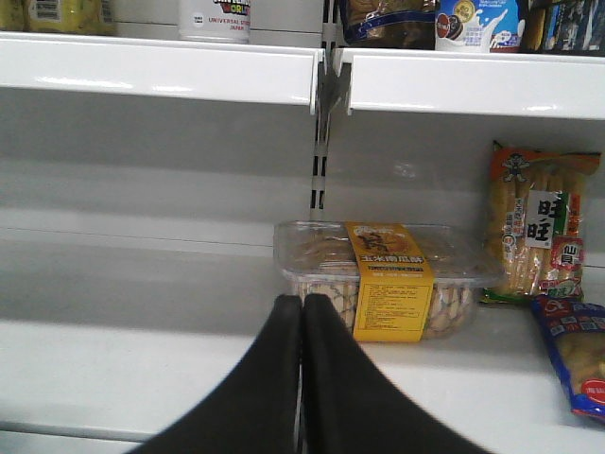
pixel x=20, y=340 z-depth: 48 cm
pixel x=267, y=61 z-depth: 27 cm
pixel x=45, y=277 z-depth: 61 cm
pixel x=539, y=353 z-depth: 50 cm
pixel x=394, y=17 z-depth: 47 cm
